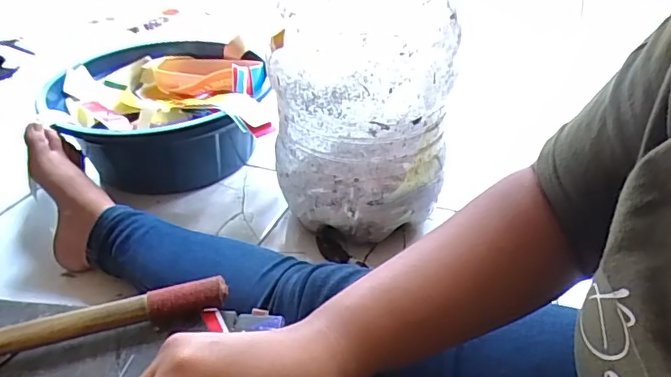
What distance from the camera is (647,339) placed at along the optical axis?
177 mm

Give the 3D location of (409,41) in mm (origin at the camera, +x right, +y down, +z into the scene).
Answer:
(81, -159, 559)

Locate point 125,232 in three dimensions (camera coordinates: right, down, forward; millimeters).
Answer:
(-254, 54, 657)

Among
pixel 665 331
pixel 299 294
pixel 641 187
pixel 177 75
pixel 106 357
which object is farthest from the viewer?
pixel 177 75

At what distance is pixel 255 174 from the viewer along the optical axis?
2.914 ft

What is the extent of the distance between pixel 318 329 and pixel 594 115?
0.19m

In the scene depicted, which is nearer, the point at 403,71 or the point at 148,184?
the point at 403,71

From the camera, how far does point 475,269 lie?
298mm

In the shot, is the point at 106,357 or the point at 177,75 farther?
the point at 177,75

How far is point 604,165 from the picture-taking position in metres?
0.27

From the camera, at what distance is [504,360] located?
1.289 ft

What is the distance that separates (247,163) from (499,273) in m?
0.67

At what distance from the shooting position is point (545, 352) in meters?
0.39

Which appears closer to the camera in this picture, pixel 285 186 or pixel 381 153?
pixel 381 153

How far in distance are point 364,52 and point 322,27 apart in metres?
0.06

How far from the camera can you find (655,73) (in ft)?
0.79

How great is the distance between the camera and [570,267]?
12.74 inches

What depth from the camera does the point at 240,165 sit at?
92.2 centimetres

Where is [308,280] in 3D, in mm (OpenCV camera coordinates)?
(-25, 87, 501)

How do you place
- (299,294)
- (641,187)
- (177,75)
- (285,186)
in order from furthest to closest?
1. (177,75)
2. (285,186)
3. (299,294)
4. (641,187)

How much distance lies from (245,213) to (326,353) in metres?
0.56

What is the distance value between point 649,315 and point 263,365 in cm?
15.6

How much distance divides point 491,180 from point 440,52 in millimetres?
1776
